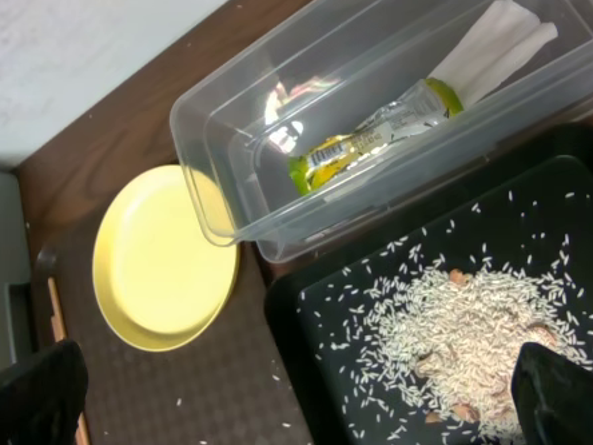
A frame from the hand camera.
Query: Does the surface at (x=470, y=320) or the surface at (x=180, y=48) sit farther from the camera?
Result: surface at (x=180, y=48)
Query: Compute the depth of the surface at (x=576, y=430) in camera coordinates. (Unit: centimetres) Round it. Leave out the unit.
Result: 8
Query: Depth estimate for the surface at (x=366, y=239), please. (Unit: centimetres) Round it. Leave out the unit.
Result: 35
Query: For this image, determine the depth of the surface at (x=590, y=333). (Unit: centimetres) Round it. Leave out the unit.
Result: 29
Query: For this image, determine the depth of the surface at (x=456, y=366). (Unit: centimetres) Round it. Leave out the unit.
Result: 31
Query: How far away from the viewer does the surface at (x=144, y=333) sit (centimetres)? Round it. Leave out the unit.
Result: 44
